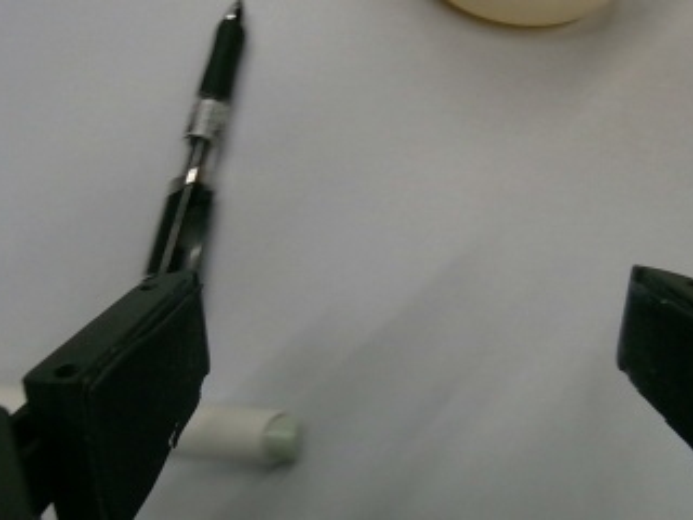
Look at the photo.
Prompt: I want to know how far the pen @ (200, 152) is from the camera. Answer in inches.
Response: ~6.1 inches

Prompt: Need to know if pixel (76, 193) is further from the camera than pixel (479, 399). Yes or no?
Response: Yes

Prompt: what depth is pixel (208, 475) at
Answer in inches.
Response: ~4.8 inches

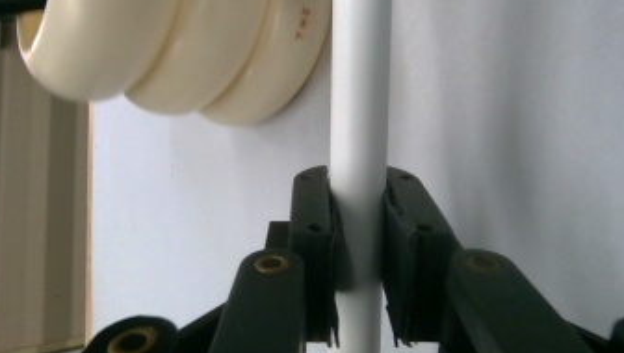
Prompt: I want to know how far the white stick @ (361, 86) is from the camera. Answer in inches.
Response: ~3.1 inches

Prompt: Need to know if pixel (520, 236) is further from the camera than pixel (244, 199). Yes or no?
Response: No

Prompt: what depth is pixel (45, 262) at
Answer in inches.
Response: ~50.8 inches

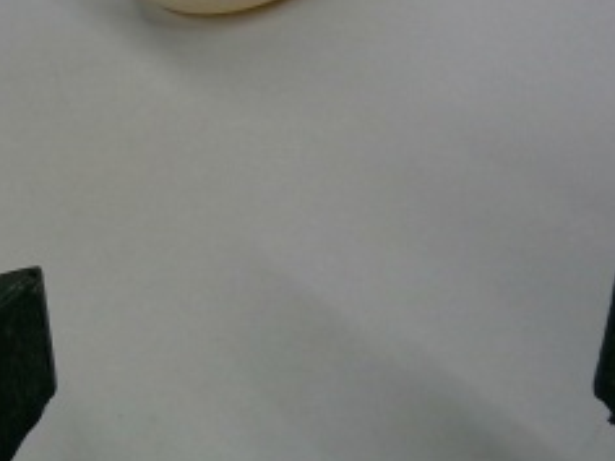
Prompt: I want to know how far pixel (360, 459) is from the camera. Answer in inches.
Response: ~5.2 inches

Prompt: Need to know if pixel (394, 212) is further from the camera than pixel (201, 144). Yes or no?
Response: No

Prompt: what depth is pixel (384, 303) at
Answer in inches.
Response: ~6.1 inches

